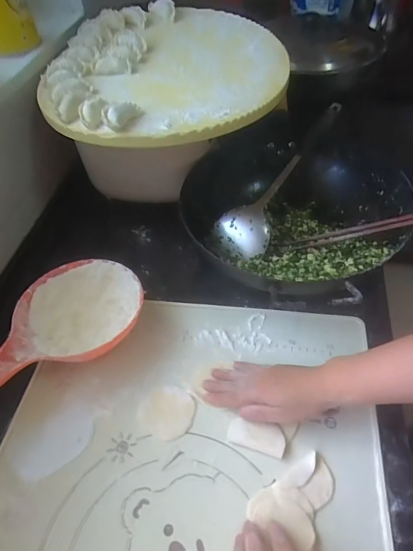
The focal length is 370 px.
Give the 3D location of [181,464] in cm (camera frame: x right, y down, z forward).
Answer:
(-2.9, 21.4, 42.1)

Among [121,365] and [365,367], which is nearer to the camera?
[365,367]

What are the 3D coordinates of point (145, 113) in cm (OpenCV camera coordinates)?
(-8.3, -22.3, 51.4)

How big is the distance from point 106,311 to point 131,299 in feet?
0.172

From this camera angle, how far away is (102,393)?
47.9 centimetres

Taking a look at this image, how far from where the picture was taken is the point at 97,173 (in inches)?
26.71

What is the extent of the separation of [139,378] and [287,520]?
0.756 feet

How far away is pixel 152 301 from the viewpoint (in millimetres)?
568

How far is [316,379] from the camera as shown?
1.350 ft

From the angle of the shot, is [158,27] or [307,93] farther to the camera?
[307,93]

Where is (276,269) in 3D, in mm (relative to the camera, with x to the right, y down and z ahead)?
(101, -9, 538)

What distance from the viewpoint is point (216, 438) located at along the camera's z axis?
1.423 ft

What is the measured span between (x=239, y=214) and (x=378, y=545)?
0.426m

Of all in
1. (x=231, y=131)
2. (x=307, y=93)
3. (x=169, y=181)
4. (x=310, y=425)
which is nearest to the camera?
(x=310, y=425)

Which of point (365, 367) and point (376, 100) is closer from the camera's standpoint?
point (365, 367)

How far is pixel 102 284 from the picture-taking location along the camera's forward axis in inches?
21.52

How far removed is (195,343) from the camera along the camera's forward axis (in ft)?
1.686

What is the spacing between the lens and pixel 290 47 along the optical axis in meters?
0.818

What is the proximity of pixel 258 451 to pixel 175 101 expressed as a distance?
0.463 m

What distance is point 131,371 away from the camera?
493mm

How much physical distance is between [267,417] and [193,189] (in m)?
0.368

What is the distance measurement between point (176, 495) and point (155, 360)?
0.535ft

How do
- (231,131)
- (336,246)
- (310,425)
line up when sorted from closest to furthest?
(310,425) < (231,131) < (336,246)
